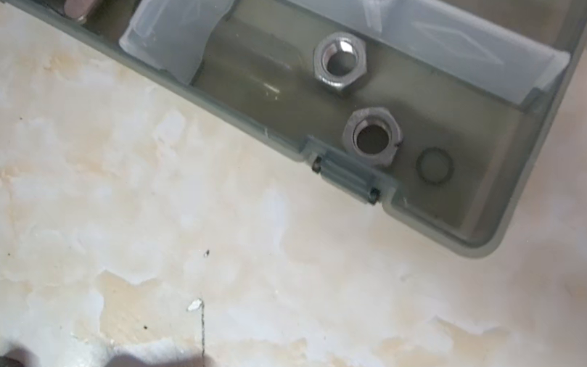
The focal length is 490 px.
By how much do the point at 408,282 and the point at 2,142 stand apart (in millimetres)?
212

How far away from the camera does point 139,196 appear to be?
9.38 inches

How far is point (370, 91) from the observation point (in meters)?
0.218

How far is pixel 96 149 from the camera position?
24.7cm

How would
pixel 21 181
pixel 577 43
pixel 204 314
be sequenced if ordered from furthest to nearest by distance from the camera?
1. pixel 21 181
2. pixel 204 314
3. pixel 577 43

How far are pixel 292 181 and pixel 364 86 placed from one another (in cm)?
5.2

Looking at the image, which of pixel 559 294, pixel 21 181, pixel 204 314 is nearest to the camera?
pixel 559 294

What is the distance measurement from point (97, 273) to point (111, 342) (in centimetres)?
3.0

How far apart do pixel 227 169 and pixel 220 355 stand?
0.247ft

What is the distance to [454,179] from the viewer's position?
204mm

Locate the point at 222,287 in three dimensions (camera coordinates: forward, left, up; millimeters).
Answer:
(224, 30, -42)

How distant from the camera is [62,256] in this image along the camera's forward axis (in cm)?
24.4

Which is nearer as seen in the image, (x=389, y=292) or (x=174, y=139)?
(x=389, y=292)

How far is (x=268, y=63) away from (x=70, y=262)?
5.03 inches

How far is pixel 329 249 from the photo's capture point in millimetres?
215

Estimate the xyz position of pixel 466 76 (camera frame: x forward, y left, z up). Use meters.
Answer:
(0.200, -0.074, 0.043)

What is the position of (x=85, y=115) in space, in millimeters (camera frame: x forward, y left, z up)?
(251, 103, 33)

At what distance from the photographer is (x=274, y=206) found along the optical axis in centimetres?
22.3

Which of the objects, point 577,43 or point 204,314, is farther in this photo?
point 204,314

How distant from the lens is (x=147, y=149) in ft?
0.790

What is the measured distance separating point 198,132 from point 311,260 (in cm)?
7.8

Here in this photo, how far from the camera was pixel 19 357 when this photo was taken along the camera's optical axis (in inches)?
9.52

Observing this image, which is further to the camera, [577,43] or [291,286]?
[291,286]
